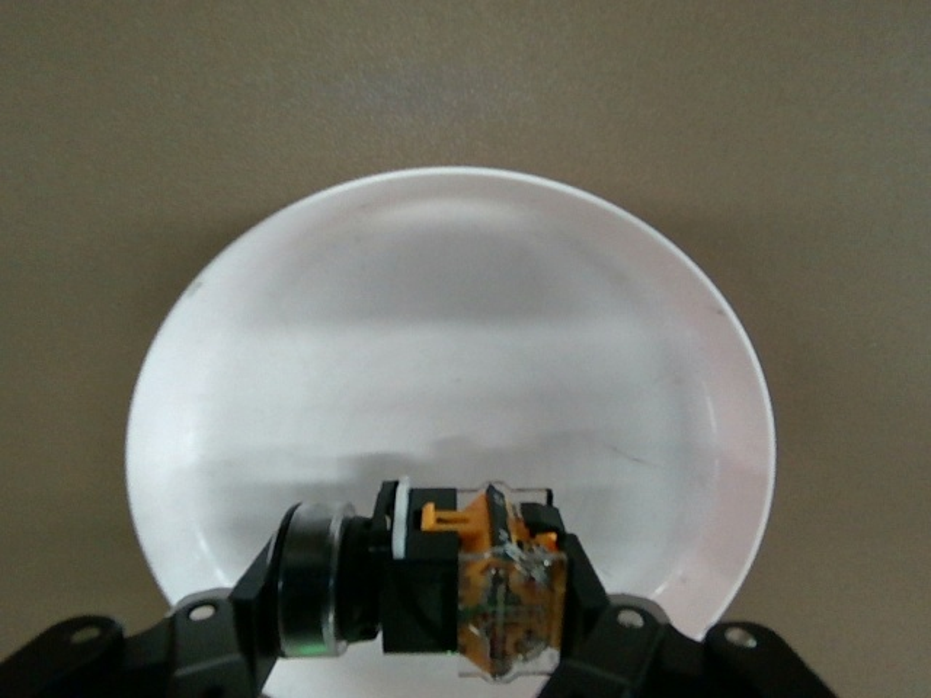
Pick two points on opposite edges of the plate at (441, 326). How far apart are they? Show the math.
Physical span ~ 16.9 cm
Edge pixels: (142, 372), (772, 414)
Apparent span = sqrt((772 - 142)**2 + (414 - 372)**2) = 631 px
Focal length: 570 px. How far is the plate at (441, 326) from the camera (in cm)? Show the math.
Depth = focal length * physical span / apparent span = 570 * 16.9 / 631 = 15.3 cm
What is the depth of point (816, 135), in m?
0.153
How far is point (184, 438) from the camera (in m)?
0.163
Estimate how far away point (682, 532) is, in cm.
17.7
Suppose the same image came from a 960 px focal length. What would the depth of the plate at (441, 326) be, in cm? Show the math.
Depth = focal length * physical span / apparent span = 960 * 16.9 / 631 = 25.7 cm
